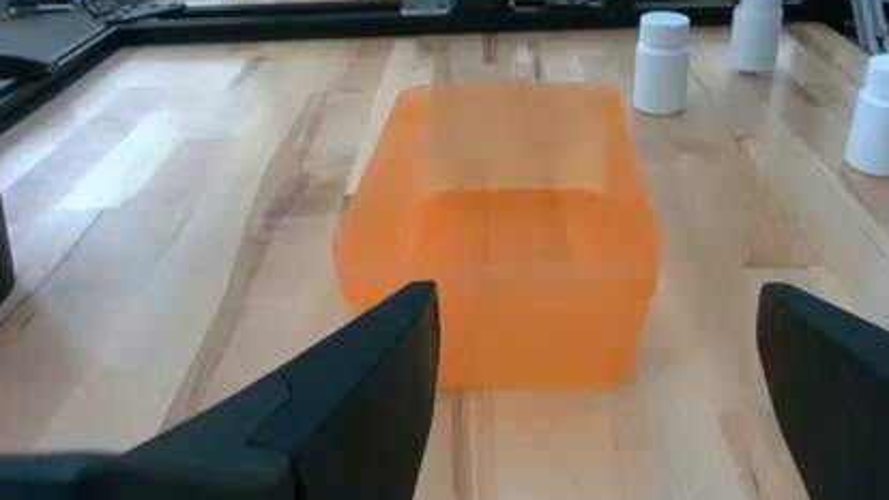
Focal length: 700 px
I want to know the distance between the gripper fingertips and the basket at pixel (499, 247). Use mm. 278 mm
